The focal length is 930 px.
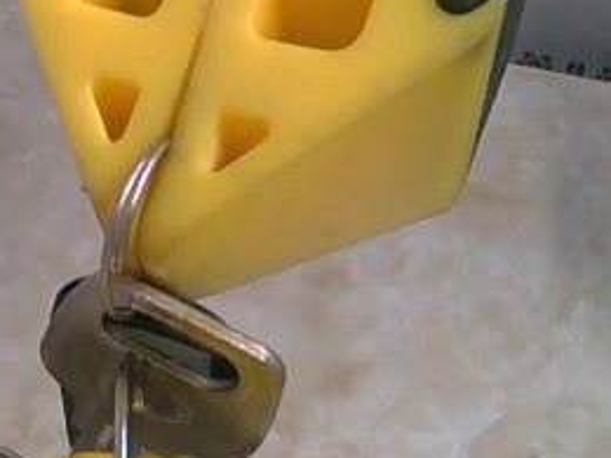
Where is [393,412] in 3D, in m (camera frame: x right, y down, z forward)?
(0.040, 0.087, 0.463)

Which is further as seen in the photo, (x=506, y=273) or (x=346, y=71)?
(x=506, y=273)

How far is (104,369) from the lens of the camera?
94 mm

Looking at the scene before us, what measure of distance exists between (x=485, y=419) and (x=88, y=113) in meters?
0.407

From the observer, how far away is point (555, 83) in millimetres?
703

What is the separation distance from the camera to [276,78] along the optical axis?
8.4 centimetres

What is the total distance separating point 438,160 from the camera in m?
0.098

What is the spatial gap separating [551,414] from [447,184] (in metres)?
0.396

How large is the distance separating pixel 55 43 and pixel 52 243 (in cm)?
44.6

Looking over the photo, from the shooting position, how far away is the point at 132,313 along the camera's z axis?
90 millimetres

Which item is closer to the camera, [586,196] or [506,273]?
[506,273]

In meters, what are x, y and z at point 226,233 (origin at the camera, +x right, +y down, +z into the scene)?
(-0.008, 0.000, 0.089)

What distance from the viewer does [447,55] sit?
8.3 cm

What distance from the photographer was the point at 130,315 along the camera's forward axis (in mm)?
90

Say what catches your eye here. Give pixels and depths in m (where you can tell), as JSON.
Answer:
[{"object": "silver key", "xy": [189, 372], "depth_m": 0.091}, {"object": "keyring", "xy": [123, 440]}]

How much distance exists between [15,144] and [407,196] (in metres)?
0.522

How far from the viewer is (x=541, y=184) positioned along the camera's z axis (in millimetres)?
610

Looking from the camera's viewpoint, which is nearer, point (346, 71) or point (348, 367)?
point (346, 71)
